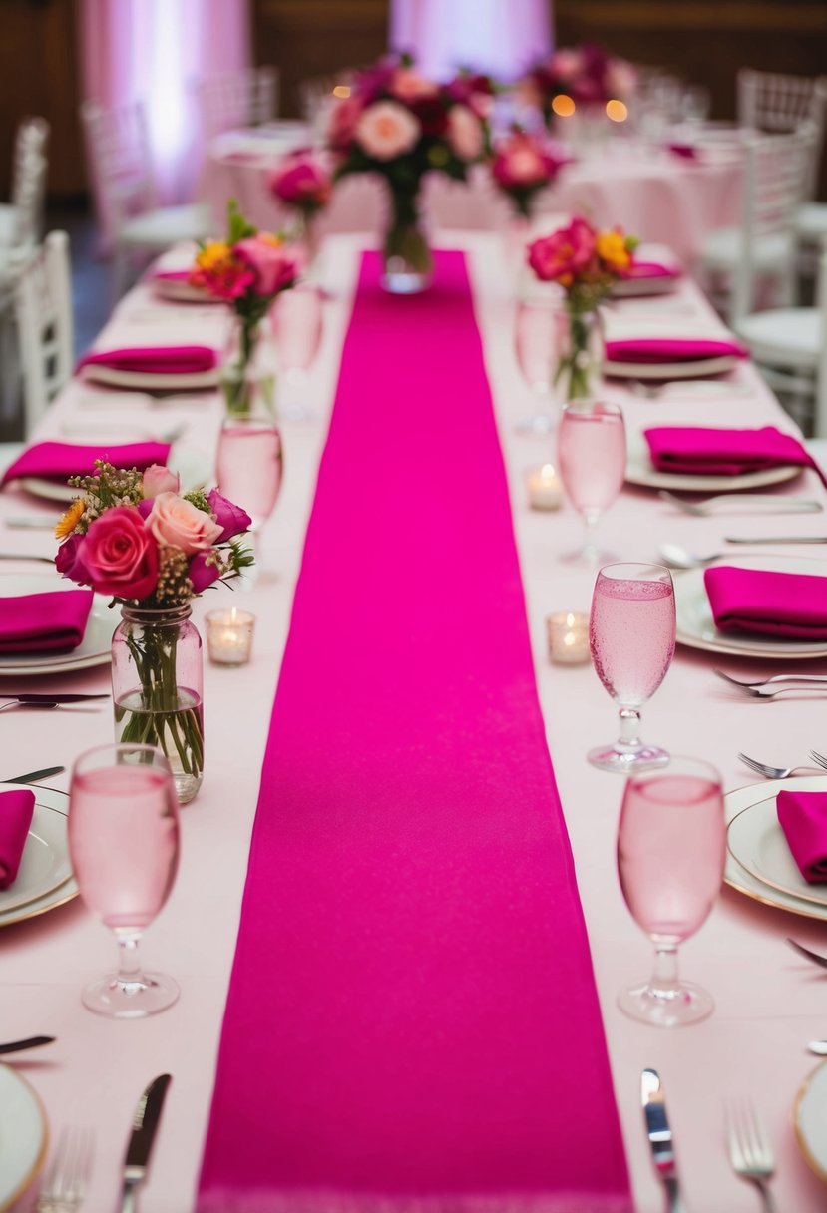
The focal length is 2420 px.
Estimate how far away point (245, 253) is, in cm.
284.8
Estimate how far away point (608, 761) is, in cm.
204.9
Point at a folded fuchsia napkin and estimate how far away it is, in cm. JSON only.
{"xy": [723, 450], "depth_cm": 268.7}
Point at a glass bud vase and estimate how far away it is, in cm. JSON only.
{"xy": [161, 688], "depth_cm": 194.3}
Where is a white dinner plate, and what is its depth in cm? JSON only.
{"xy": [176, 462], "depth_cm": 276.8}
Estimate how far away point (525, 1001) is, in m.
1.745
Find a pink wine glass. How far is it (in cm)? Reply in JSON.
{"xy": [125, 865], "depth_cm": 164.4}
